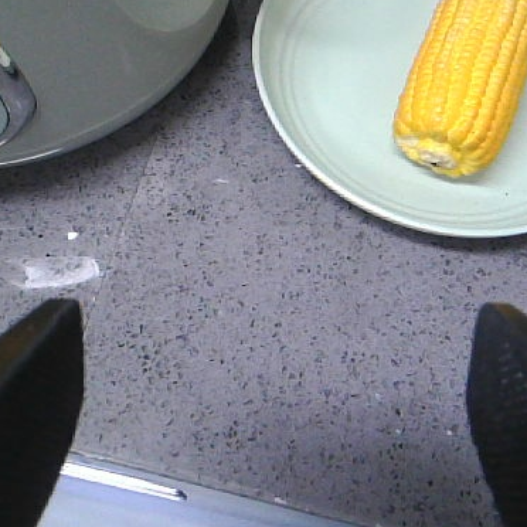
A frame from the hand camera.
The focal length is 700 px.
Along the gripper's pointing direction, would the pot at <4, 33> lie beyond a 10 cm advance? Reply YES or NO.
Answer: YES
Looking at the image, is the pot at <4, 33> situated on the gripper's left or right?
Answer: left
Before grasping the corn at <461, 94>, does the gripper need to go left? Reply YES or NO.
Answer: NO
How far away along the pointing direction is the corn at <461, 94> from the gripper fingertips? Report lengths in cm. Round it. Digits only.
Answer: 20
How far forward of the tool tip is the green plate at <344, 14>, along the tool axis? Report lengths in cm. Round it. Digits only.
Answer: 28
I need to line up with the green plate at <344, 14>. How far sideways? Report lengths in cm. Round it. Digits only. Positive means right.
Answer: +4
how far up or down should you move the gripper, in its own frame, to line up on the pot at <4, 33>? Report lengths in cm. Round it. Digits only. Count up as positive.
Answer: +3
